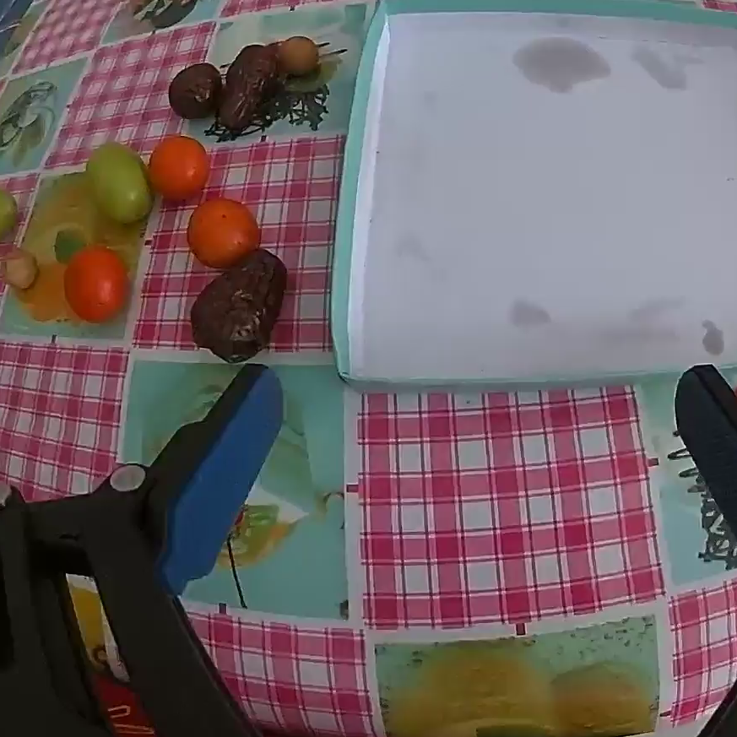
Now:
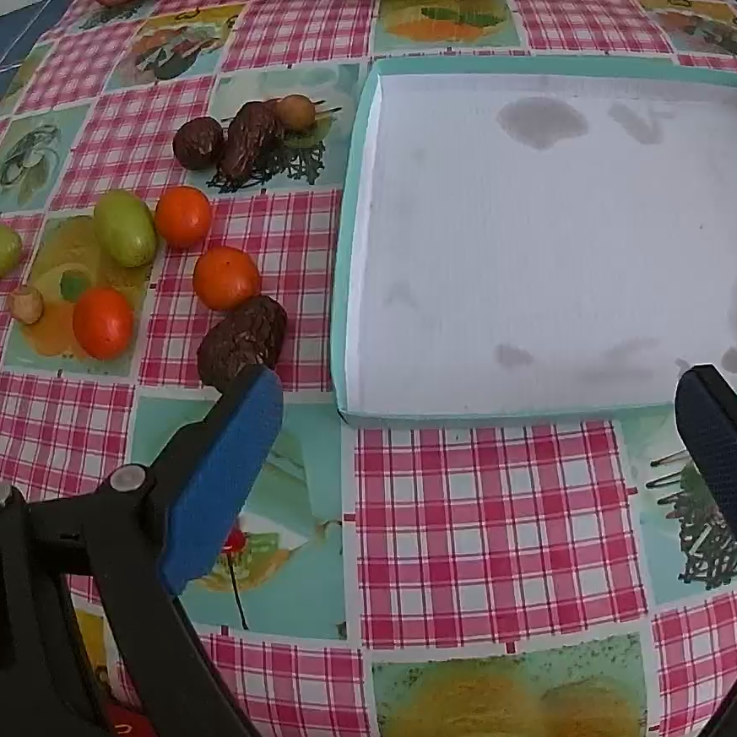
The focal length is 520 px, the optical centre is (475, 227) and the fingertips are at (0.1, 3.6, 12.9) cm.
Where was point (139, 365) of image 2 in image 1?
[134, 328]
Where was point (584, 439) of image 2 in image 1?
[604, 405]
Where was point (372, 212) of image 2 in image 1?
[378, 159]
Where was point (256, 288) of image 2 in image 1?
[254, 241]
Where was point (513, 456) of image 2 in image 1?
[527, 422]
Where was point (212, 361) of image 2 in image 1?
[207, 322]
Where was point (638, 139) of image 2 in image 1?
[662, 84]
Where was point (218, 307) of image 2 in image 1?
[215, 263]
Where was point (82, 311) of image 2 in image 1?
[75, 274]
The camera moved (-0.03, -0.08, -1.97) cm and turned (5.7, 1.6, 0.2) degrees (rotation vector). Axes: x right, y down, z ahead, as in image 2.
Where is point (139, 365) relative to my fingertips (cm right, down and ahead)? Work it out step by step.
In image 1: (134, 328)
Lens distortion: too large to triangulate
Estimated depth ≈ 23.4 cm
Right of the camera ≈ -18.4 cm
Down from the camera ≈ 7.6 cm
Offset = (right, down, depth) - fingertips = (-18.4, 7.6, 23.4) - (0.1, 3.6, 12.9) = (-18.5, 4.0, 10.5) cm
Would closing now pinch that exact spot? no
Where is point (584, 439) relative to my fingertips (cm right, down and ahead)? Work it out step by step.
In image 1: (604, 405)
Lens distortion: too large to triangulate
Estimated depth ≈ 22.9 cm
Right of the camera ≈ 5.2 cm
Down from the camera ≈ 10.1 cm
Offset = (right, down, depth) - fingertips = (5.2, 10.1, 22.9) - (0.1, 3.6, 12.9) = (5.1, 6.5, 10.0) cm
Would closing now pinch that exact spot? no
